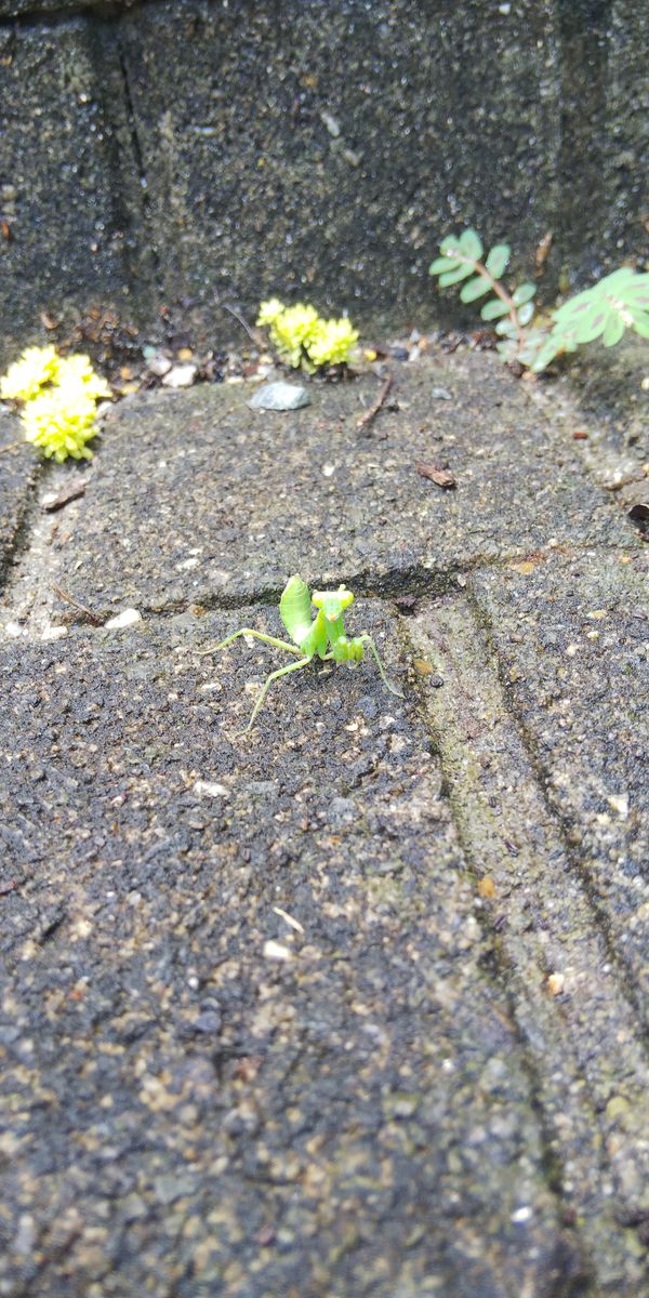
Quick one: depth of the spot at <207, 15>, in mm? 117 millimetres
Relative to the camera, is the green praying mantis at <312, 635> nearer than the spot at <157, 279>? Yes
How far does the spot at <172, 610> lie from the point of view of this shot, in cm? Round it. 10 centimetres
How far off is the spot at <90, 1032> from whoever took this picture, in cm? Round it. 7 centimetres
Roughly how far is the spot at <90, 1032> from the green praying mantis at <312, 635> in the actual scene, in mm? 32 millimetres
